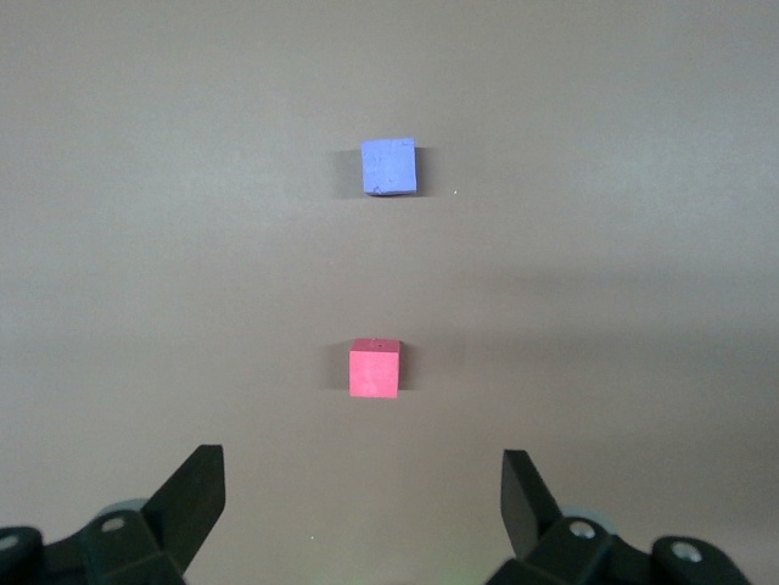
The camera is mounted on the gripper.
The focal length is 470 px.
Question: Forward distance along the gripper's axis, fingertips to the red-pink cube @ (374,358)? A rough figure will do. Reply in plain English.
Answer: 42 cm from the fingertips.

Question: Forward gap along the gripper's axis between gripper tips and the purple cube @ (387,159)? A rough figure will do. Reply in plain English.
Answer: That'd be 39 cm.

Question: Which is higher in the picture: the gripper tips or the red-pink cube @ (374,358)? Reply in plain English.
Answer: The red-pink cube @ (374,358) is higher in the picture.

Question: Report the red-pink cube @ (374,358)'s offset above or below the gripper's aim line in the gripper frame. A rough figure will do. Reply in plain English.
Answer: Shift 5 cm down.

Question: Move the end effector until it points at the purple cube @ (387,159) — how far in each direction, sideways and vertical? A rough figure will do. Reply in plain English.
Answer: I'd say 0 cm right and 19 cm up.

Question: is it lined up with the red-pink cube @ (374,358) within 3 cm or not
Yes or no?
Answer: No.

